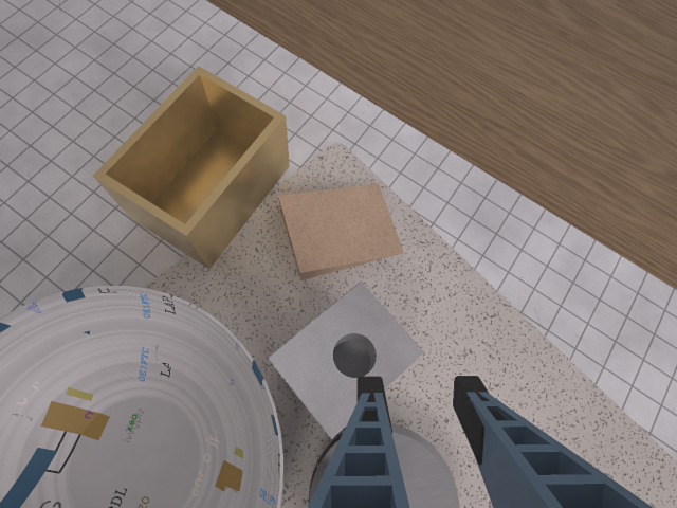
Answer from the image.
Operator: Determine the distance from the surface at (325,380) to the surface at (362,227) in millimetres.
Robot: 139
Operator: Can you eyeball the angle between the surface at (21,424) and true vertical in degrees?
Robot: 45
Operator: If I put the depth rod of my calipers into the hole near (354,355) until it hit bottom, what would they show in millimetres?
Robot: 23
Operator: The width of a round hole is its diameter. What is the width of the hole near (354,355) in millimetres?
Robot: 22
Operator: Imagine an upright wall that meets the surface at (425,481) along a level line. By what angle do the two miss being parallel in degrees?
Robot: 90
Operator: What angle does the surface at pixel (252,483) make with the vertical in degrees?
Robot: 39
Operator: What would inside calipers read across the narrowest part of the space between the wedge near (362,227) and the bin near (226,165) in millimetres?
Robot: 14
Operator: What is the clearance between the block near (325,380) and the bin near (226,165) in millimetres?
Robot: 88
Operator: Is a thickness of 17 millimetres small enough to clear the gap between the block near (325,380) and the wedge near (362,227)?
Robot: yes
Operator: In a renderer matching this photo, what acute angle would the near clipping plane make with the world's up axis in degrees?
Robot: 70
